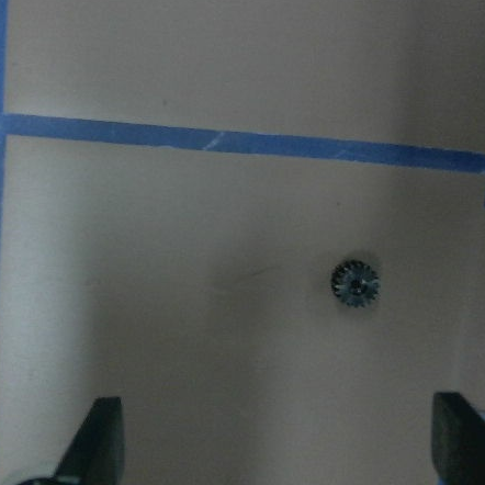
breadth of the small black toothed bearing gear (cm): 2.3
